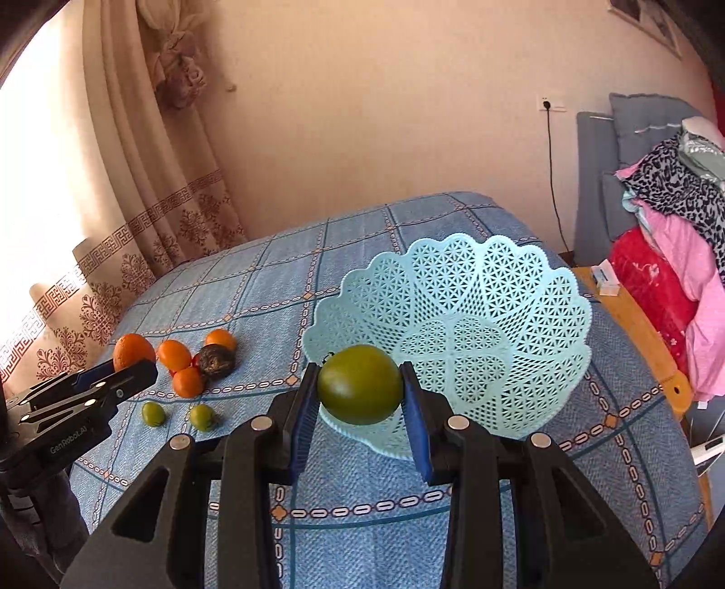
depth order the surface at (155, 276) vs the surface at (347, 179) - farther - The surface at (347, 179).
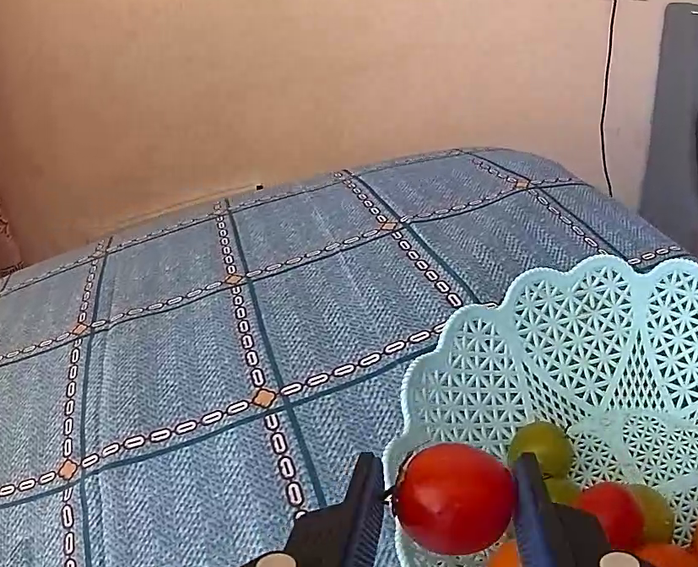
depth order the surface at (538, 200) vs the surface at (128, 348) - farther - The surface at (538, 200).
